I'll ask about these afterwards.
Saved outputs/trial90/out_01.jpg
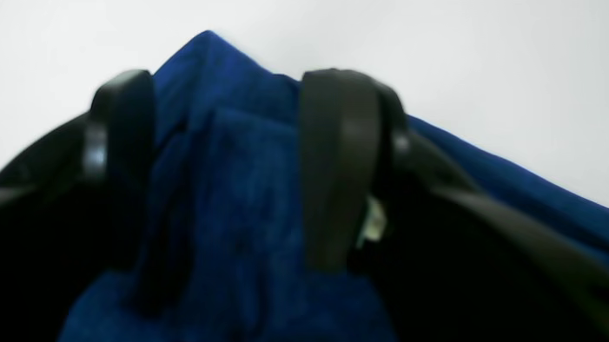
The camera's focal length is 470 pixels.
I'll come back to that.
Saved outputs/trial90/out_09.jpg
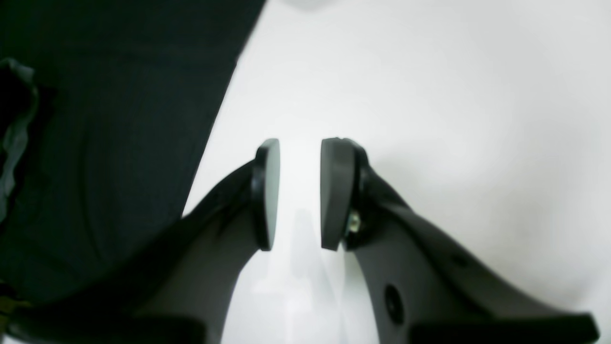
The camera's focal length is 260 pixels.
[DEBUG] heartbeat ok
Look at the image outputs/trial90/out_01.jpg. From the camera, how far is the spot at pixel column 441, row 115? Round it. Estimated at 20 centimeters.
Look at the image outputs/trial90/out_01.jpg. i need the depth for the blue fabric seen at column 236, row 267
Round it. That's 17 centimeters.
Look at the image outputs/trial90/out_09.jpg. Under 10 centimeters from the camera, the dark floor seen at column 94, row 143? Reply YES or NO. NO
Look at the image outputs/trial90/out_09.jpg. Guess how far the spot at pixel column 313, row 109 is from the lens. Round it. I'd estimate 22 centimeters.
